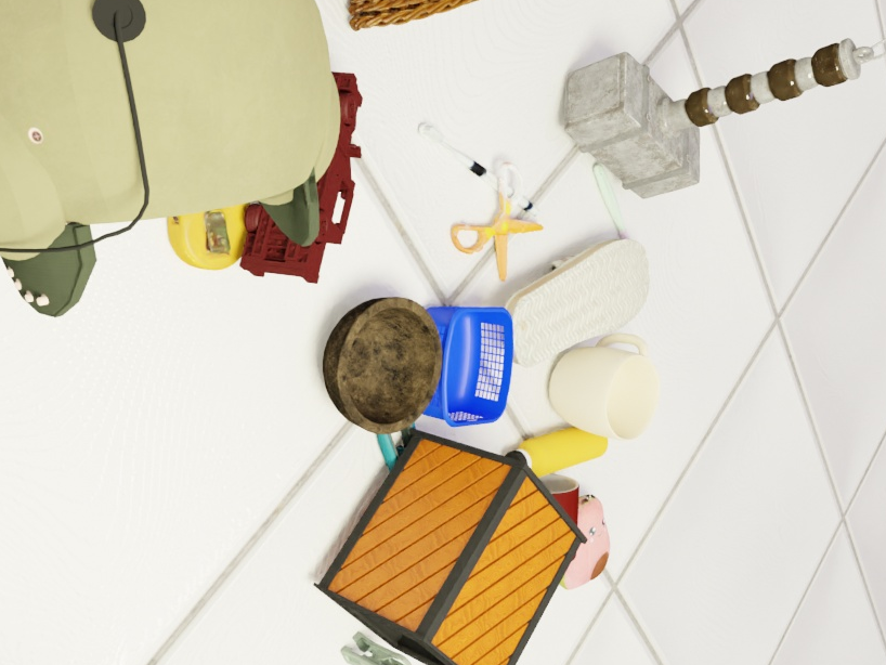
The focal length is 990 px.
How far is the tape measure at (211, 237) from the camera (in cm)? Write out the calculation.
Opposite edges: (167, 235), (246, 235)
Physical span parallel to the image plane ≈ 6.1 cm
Span in pixels = 246 - 167 = 79 px
Depth = focal length * physical span / span in pixels = 990 * 6.1 / 79 = 76.4 cm
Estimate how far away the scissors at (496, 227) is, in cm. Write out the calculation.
Opposite edges: (515, 168), (457, 249)
Physical span parallel to the image plane ≈ 10.0 cm
Span in pixels = sqrt((515 - 457)^2 + (249 - 168)^2) = 100 px
Depth = focal length * physical span / span in pixels = 990 * 10.0 / 100 = 99.0 cm
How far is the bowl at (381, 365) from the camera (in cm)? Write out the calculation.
Opposite edges: (381, 298), (381, 434)
Physical span parallel to the image plane ≈ 12.1 cm
Span in pixels = 434 - 298 = 136 px
Depth = focal length * physical span / span in pixels = 990 * 12.1 / 136 = 88.1 cm
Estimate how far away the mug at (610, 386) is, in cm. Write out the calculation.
Opposite edges: (547, 386), (659, 386)
Physical span parallel to the image plane ≈ 12.4 cm
Span in pixels = 659 - 547 = 112 px
Depth = focal length * physical span / span in pixels = 990 * 12.4 / 112 = 109.6 cm
